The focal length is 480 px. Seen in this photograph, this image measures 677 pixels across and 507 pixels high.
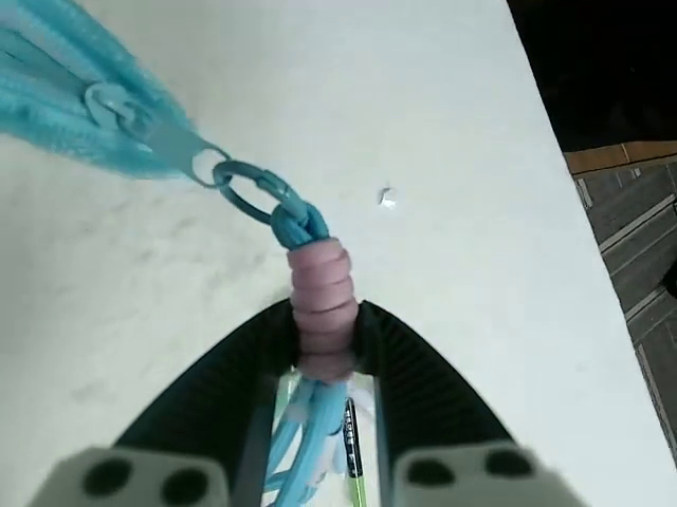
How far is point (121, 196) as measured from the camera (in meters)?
0.278

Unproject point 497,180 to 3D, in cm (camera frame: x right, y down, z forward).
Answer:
(12.1, -6.0, 38.7)

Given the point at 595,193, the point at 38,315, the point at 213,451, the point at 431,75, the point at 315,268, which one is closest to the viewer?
the point at 213,451

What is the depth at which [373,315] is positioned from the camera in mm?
136

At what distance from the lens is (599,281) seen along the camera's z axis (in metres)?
0.430

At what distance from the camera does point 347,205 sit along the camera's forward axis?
332mm

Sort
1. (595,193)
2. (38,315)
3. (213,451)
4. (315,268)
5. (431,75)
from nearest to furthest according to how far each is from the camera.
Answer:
(213,451) → (315,268) → (38,315) → (431,75) → (595,193)

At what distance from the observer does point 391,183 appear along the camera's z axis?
0.347 meters

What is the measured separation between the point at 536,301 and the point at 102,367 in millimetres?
324

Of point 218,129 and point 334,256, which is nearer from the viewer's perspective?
point 334,256

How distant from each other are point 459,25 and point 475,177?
0.120 metres

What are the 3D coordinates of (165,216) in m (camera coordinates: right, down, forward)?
(-0.109, -0.023, 0.286)

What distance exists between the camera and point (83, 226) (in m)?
0.270

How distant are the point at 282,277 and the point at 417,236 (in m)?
0.107

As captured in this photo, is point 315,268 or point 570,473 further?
point 570,473

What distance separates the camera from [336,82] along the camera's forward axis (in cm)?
33.1

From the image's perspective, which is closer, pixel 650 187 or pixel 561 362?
pixel 561 362

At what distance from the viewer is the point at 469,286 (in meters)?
0.372

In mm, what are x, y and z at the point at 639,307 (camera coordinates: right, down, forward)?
(1041, 193, 1714)

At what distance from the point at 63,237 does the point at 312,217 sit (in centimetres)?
19.7

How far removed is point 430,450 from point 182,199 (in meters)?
0.246

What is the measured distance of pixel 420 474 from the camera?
77 millimetres

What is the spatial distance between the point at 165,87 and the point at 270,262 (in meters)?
0.123
